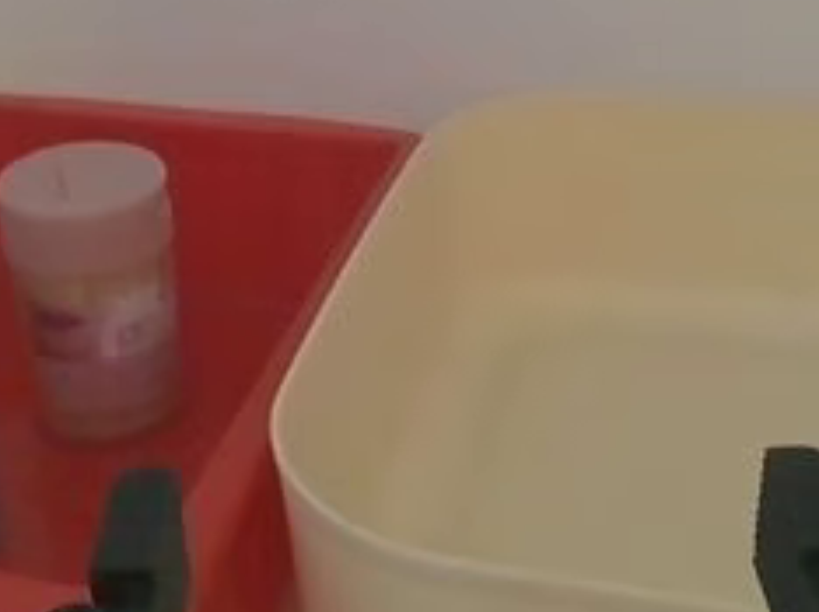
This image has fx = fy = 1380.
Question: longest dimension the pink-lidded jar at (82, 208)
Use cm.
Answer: Lengthwise, the pink-lidded jar at (82, 208) comes in at around 8.8 centimeters.

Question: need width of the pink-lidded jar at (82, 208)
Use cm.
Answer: From the image, the width of the pink-lidded jar at (82, 208) is estimated at 4.3 centimeters.

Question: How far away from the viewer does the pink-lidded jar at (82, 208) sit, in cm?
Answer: The pink-lidded jar at (82, 208) sits 38.4 centimeters from the camera.

